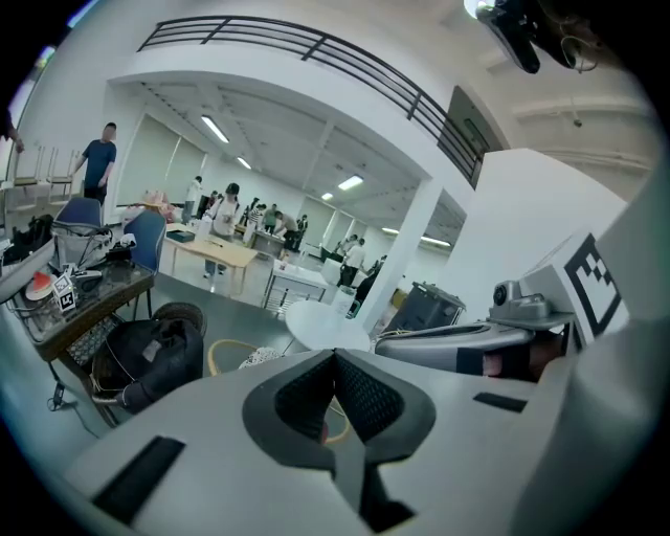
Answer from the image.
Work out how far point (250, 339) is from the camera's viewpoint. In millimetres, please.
1208 mm
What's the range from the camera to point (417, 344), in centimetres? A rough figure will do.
10 cm
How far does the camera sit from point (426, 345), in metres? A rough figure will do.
0.09 m
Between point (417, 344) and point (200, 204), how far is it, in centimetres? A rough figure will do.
584 cm
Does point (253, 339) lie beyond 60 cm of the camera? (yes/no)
yes
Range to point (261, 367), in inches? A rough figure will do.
3 in
